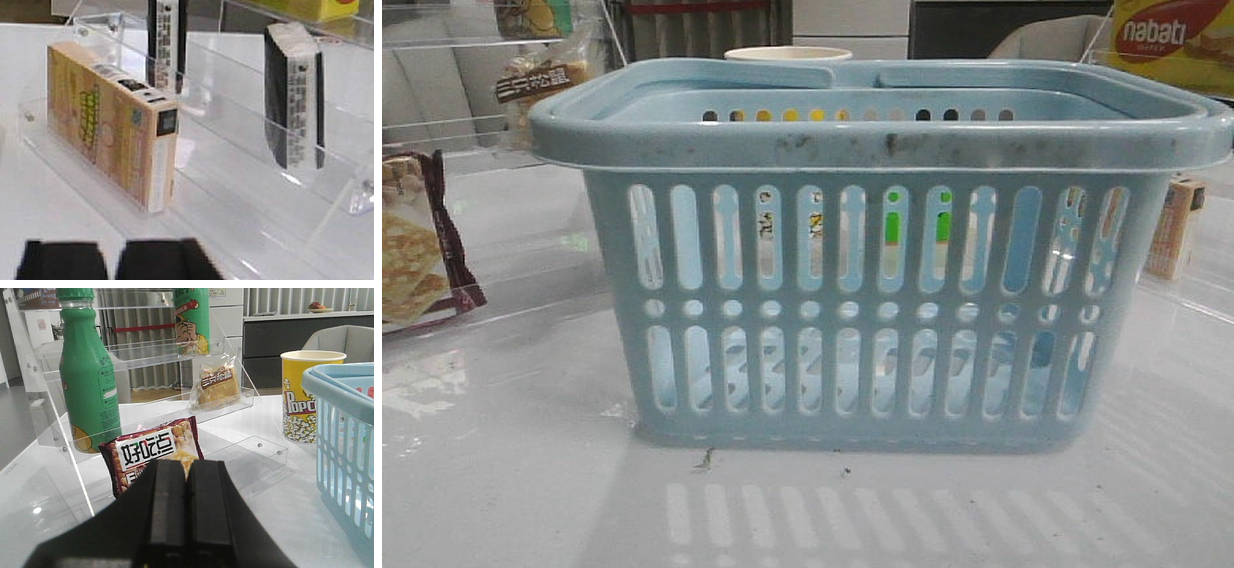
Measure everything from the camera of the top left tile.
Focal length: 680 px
1. distance camera the surface at (179,48)
49.2 centimetres.
2. Work out whether the surface at (362,176) or the yellow box at (111,125) is the more distant one.
The yellow box at (111,125).
3. How far from the camera would you say the surface at (145,125) is?
45.7 centimetres.
4. Distance, the yellow box at (111,125) to the surface at (94,56)?
7.0 centimetres.
